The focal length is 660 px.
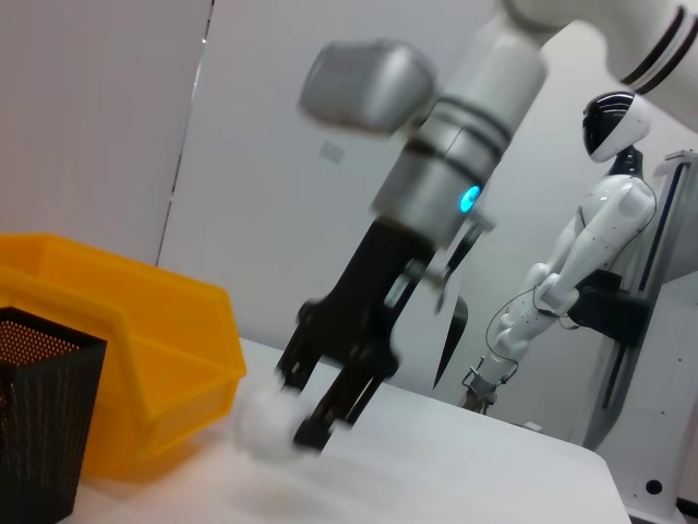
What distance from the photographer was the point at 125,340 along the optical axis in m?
0.412

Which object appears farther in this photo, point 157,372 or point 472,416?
point 472,416

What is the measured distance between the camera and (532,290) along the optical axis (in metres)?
1.902

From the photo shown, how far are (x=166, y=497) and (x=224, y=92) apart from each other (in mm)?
551

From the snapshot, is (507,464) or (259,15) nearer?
(507,464)

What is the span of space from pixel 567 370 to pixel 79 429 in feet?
7.570

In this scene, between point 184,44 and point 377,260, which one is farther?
point 184,44

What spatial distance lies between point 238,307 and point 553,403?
189.1 cm

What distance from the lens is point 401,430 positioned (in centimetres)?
67.3

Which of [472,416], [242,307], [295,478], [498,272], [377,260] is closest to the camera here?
[377,260]

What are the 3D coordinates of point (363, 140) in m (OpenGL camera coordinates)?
(0.027, 0.156, -0.832)

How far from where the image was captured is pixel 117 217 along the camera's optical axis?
76.3cm

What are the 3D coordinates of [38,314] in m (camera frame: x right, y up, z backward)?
(-0.199, -0.033, -0.440)

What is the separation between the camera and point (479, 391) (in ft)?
6.379

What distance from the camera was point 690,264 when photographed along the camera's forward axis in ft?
6.340

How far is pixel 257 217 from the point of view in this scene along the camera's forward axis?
2.826 ft

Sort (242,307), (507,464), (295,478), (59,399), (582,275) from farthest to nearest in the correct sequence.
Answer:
(582,275) → (242,307) → (507,464) → (295,478) → (59,399)

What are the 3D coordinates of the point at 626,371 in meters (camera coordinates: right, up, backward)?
(0.844, -0.317, -1.988)

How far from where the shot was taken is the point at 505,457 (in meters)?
0.672

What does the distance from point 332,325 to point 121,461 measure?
16.0 centimetres

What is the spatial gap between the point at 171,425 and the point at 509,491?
31.3 centimetres

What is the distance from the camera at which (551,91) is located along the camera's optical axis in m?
2.278

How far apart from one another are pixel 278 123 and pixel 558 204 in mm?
1687
